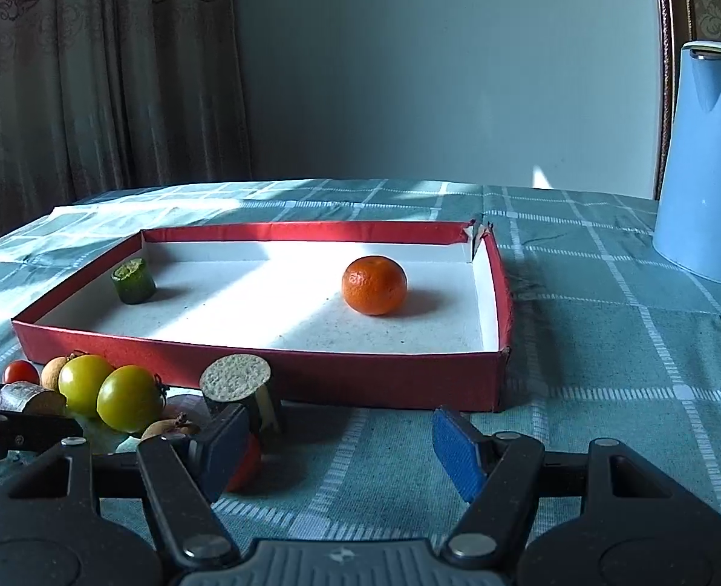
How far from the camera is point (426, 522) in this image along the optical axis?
0.15 m

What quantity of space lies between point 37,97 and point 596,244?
1164mm

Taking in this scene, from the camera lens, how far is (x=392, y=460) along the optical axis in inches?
7.37

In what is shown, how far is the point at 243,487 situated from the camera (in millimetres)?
171

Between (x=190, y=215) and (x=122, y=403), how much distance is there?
41.3cm

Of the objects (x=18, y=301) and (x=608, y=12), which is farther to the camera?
(x=608, y=12)

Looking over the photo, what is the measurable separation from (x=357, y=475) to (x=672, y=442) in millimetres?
153

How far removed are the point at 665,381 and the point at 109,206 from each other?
2.474ft

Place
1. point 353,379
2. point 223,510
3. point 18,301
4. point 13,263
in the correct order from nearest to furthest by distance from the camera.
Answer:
point 223,510, point 353,379, point 18,301, point 13,263

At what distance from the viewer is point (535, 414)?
20.4 centimetres

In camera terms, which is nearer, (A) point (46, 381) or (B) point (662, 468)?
(B) point (662, 468)

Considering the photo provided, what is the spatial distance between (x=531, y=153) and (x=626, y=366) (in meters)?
0.91

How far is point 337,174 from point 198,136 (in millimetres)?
447

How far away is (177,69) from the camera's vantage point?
3.760 ft

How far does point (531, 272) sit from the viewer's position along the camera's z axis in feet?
1.16

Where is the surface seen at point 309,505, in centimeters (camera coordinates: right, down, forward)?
(-1.9, 8.3, 16.3)

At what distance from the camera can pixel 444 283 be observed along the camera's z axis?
1.112 feet

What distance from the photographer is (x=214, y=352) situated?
0.701 ft

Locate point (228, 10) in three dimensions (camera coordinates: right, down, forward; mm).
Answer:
(-415, -916, 1211)

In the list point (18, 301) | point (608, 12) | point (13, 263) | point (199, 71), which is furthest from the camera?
point (199, 71)

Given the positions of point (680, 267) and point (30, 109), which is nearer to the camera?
point (680, 267)

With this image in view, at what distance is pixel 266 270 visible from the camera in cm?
37.3

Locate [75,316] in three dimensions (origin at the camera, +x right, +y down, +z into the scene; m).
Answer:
(-0.227, 0.018, 0.311)
